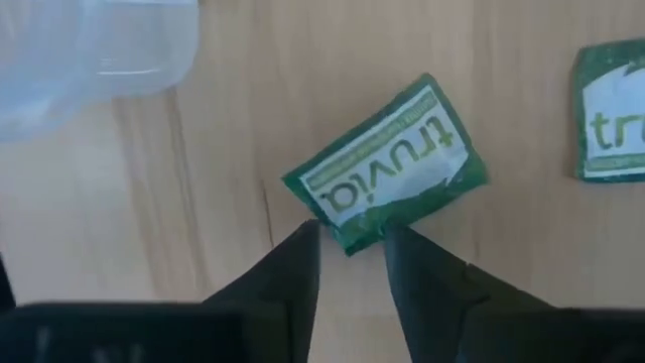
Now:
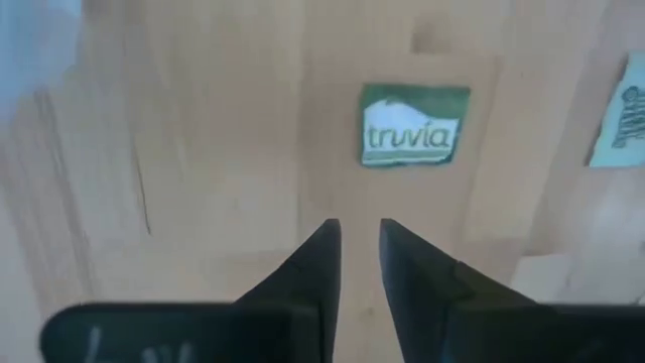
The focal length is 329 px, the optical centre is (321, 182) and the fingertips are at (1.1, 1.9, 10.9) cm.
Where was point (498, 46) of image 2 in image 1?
out of view
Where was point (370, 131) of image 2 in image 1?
[597, 123]
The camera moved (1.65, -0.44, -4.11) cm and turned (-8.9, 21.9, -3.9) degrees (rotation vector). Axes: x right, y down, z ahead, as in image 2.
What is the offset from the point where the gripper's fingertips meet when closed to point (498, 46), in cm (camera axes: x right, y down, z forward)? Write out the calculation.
Match in image 1: out of view, so can't triangulate
Depth by eye ~ 14.6 cm
Right of the camera ~ 8.0 cm
Down from the camera ~ -6.1 cm
Offset = (right, down, depth) - fingertips = (8.0, -6.1, 14.6) - (1.1, 1.9, 10.9) = (6.9, -8.0, 3.7) cm
Between the fingers? no
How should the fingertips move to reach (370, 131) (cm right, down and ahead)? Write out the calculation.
Match in image 1: (597, 123)
Lens distortion: small
Corrected for the turn = (597, 123) rotated by (8.9, -21.9, 3.9) degrees = (438, 98)
Parallax in x = 438 - 370 = 68 px
Pixels from centre = 438 - 321 = 117 px
Depth = (focal length * move right - pixels from centre * move ahead) / parallax = (329 * 1.65 - 117 * (-4.11)) / 68 = (542.85 - (-480.87)) / 68 = 1023.72 / 68 = 15.1 cm
Right of the camera = (x - centre x) * depth / focal length = (370 - 321) * 15.1 / 329 = 2.2 cm
Down from the camera = (y - centre y) * depth / focal length = (131 - 182) * 15.1 / 329 = -2.3 cm
Offset = (right, down, depth) - fingertips = (2.2, -2.3, 15.1) - (1.1, 1.9, 10.9) = (1.1, -4.2, 4.2) cm
Between the fingers? no
